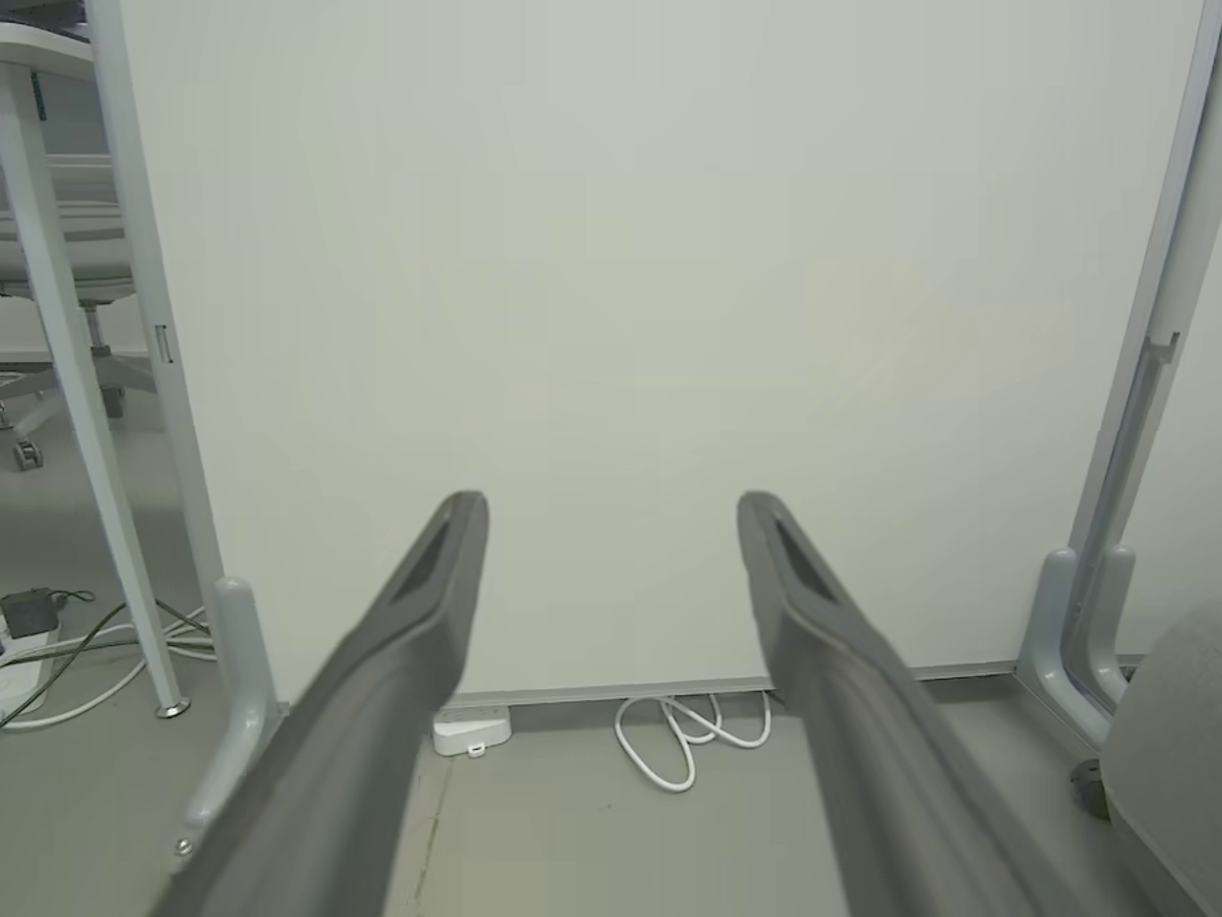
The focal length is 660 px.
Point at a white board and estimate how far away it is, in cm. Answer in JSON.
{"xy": [625, 260], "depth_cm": 62.3}
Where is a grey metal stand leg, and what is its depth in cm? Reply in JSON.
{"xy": [241, 657], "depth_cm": 72.0}
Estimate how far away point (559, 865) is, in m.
0.664
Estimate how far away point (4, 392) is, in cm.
199.3
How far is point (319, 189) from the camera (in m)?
0.576
